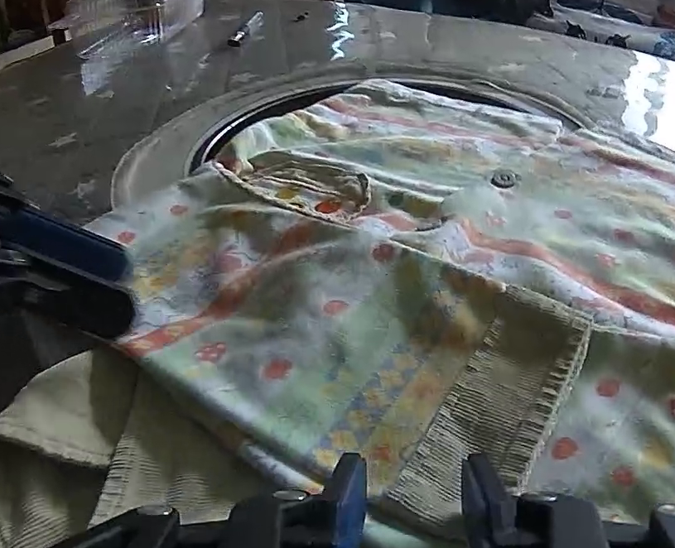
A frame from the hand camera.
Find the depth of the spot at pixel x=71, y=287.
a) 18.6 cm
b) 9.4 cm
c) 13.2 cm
a
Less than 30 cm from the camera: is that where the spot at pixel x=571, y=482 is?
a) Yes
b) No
a
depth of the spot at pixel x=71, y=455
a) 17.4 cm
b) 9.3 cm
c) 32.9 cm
a
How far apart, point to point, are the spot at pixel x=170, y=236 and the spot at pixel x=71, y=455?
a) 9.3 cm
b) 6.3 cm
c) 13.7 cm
c
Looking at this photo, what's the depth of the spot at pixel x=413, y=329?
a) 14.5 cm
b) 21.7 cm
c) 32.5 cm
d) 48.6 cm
b
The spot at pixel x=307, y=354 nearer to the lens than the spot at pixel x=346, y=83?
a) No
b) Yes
b
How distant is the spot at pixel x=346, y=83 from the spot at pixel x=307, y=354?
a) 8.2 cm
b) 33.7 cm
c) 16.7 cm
b
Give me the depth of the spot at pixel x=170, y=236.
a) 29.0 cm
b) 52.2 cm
a
